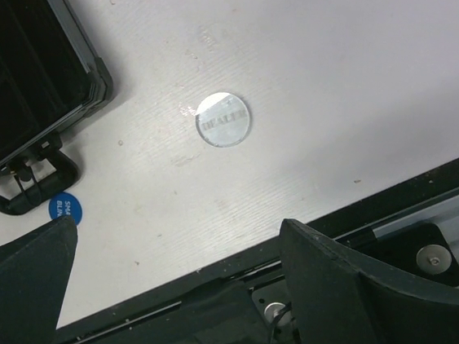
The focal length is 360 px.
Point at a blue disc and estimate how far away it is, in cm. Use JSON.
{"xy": [64, 205], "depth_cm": 45.6}
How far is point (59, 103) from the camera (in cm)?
40.1
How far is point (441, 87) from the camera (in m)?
0.314
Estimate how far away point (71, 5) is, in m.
0.404
